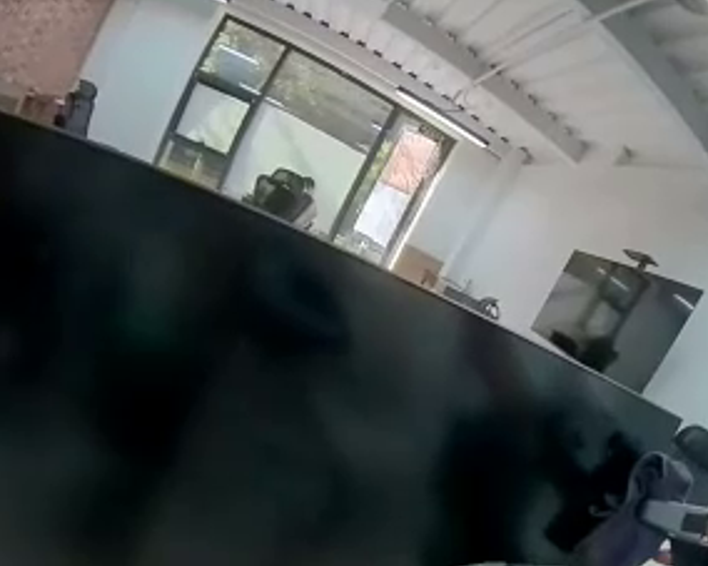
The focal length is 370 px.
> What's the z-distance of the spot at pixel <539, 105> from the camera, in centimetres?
351.0 centimetres.
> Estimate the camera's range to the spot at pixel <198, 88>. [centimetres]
512.8 centimetres.
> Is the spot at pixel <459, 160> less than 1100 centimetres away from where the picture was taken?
Yes.
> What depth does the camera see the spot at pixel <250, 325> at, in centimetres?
19.1 centimetres.
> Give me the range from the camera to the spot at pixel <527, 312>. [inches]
131.3 inches.
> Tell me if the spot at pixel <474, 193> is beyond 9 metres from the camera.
No.
